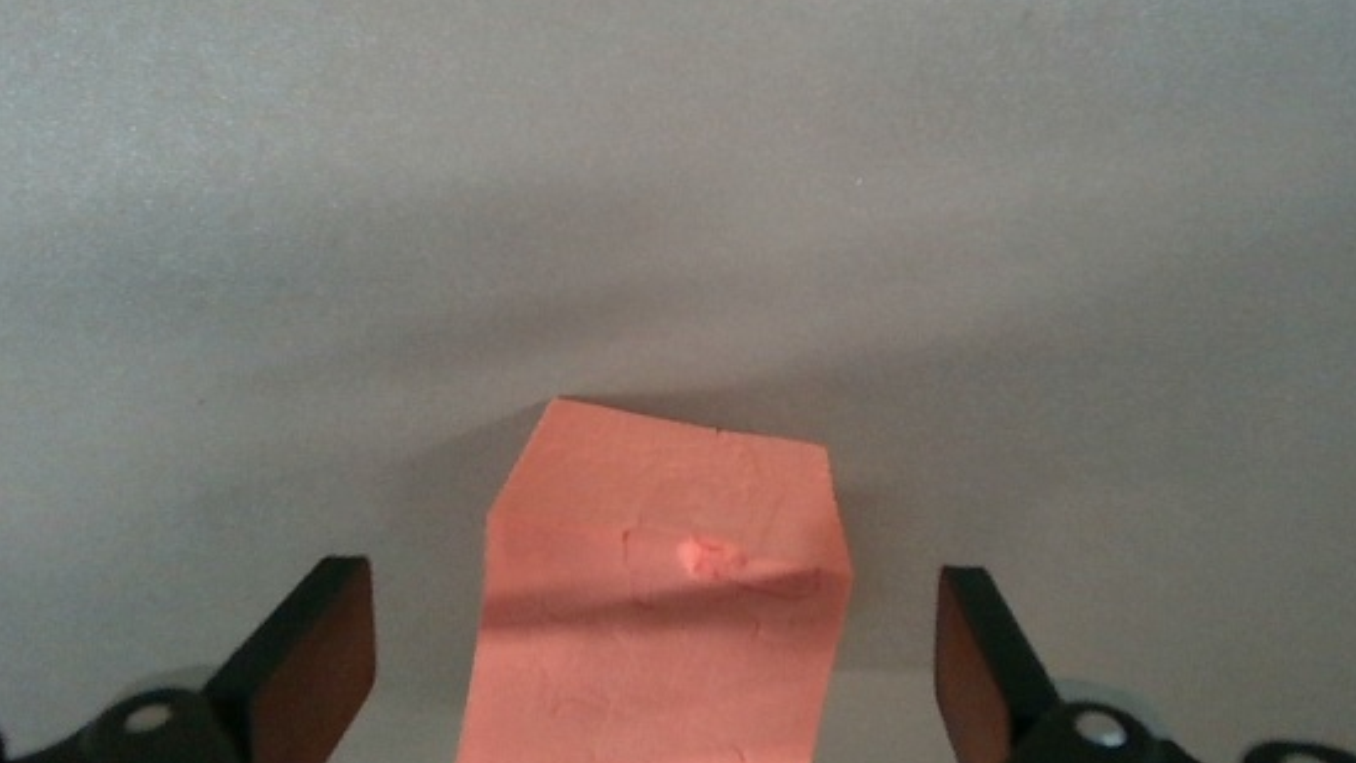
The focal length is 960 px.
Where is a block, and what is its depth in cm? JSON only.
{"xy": [655, 630], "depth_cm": 15.9}
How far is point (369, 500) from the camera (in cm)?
21.6
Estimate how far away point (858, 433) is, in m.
0.210
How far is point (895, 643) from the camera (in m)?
0.220
